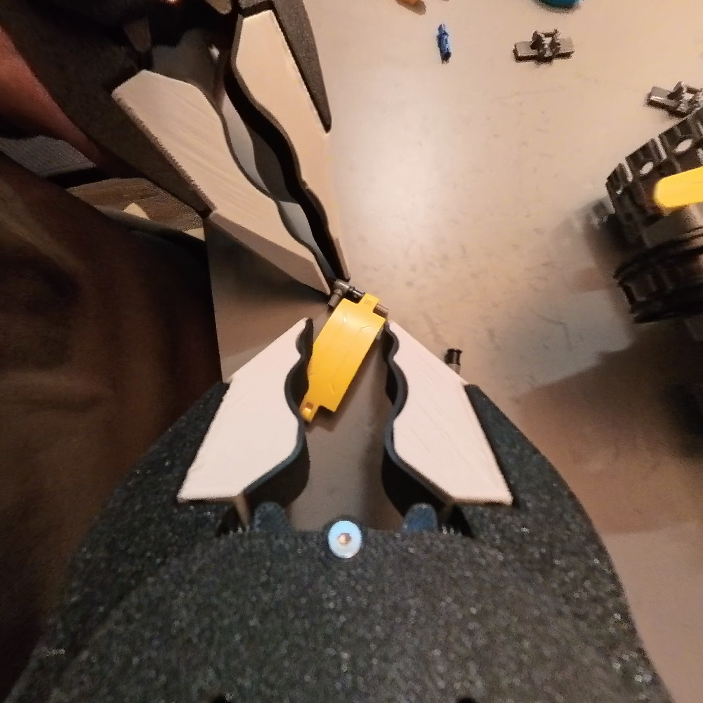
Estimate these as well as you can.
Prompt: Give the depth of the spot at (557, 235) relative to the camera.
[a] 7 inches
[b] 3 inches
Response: a

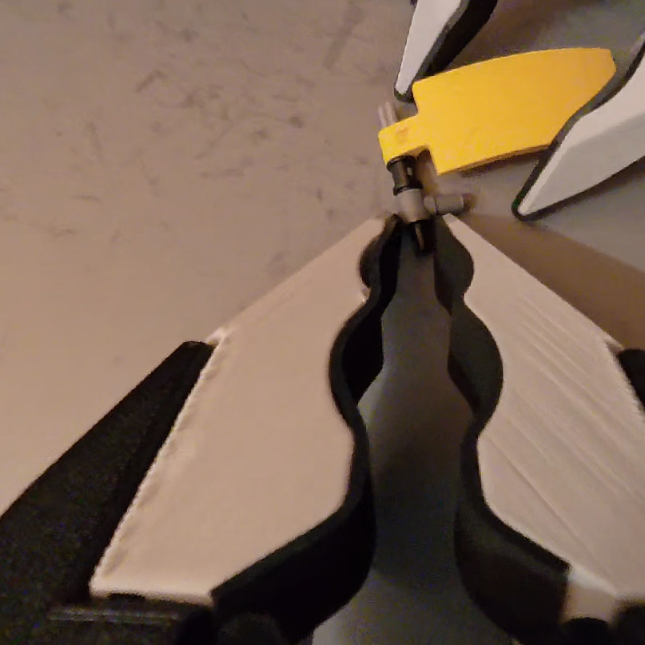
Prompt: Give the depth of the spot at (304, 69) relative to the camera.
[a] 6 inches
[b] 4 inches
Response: a

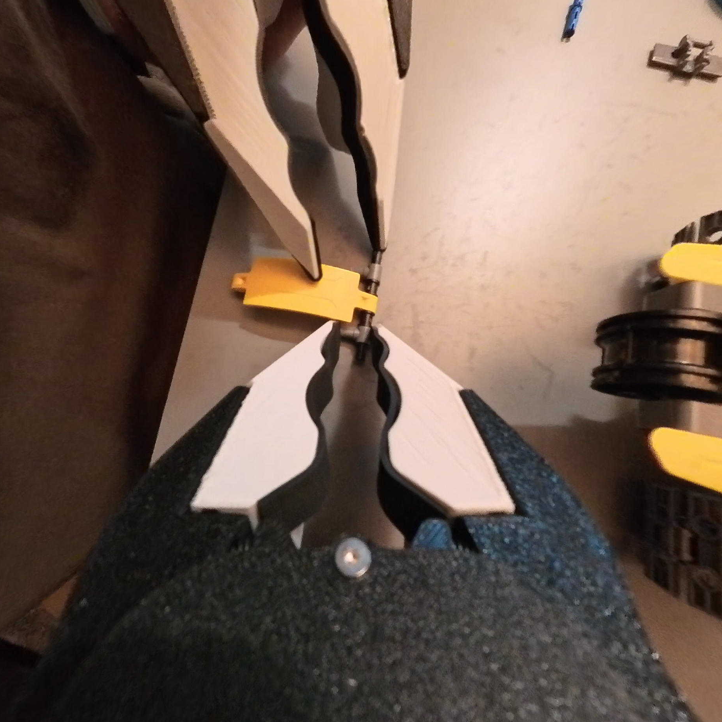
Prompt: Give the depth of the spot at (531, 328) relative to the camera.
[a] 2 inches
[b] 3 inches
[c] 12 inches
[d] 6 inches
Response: d

